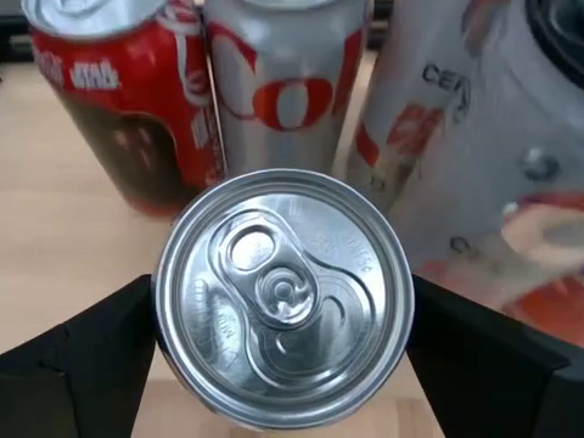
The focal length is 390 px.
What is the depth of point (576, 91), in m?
0.079
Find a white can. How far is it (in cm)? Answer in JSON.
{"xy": [479, 159], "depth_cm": 10.4}
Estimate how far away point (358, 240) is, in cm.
9.4
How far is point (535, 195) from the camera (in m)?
0.096
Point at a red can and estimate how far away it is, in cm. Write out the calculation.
Position in the image: (108, 111)
Endpoints: (69, 112), (209, 90)
Span in the image = sqrt((209 - 69)**2 + (112 - 90)**2) = 142 px
Physical span ~ 5.7 cm
Depth = focal length * physical span / span in the image = 390 * 5.7 / 142 = 15.7 cm
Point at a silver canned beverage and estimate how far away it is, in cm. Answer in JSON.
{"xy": [285, 292], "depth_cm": 9.1}
